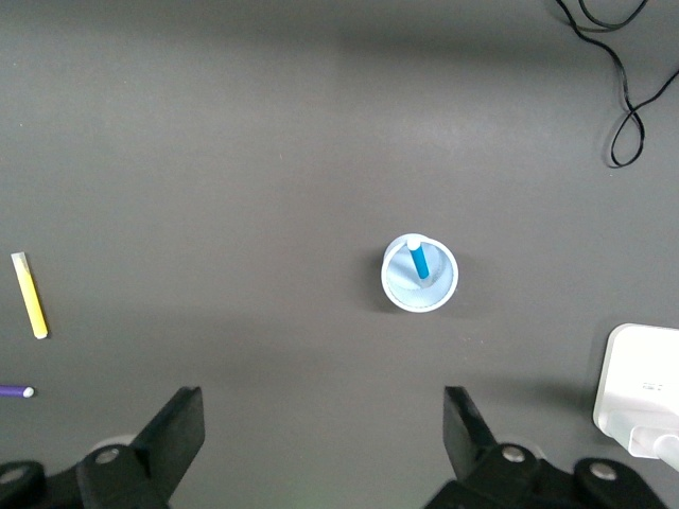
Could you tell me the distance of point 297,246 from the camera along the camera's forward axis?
58.9cm

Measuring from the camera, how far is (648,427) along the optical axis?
532 millimetres

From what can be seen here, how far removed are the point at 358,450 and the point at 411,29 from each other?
0.61m

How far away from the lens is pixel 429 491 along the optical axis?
63.4cm

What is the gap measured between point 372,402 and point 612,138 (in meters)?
0.50

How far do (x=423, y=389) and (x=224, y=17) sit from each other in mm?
597

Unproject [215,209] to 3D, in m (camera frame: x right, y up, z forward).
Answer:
(-0.181, 0.067, 0.587)

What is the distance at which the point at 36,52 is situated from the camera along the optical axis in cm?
56.7

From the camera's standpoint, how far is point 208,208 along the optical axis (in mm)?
587

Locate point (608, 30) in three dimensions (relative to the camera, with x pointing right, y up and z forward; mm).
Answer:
(349, 297, 534)

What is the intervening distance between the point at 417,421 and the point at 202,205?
1.482 feet

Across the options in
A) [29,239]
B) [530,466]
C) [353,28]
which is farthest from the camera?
[29,239]

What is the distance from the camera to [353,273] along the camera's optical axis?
59.1cm

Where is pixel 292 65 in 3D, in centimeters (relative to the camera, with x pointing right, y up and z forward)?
(-6.8, 26.0, 55.6)

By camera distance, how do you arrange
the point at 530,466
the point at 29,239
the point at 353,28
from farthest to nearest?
the point at 29,239
the point at 353,28
the point at 530,466

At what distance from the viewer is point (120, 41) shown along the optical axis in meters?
0.56

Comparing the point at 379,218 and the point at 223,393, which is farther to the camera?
the point at 223,393

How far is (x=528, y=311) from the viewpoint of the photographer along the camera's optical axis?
58.9 cm

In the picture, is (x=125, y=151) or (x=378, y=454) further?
(x=378, y=454)

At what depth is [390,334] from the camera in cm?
60.2

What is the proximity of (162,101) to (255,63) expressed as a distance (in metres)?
0.14

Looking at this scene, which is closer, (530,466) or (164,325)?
(530,466)

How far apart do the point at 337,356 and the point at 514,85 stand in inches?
17.79
